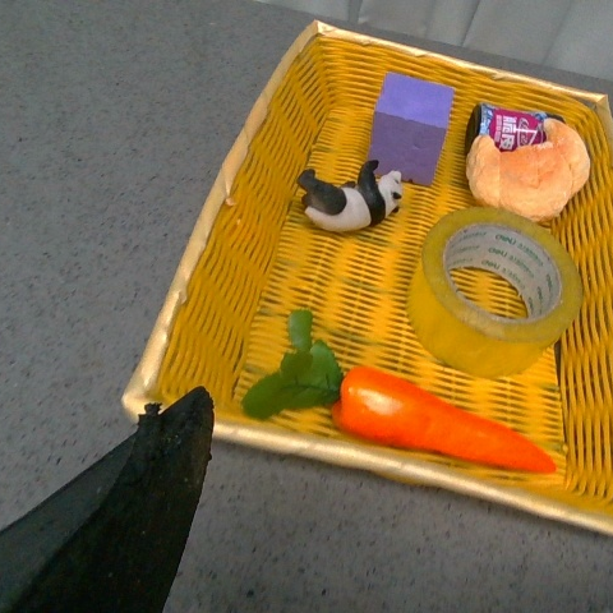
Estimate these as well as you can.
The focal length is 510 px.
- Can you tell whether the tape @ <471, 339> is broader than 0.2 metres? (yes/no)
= No.
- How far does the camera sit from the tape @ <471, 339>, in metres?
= 0.306
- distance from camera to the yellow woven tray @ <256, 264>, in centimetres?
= 33.7
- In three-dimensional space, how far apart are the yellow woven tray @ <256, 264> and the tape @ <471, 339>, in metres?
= 0.148
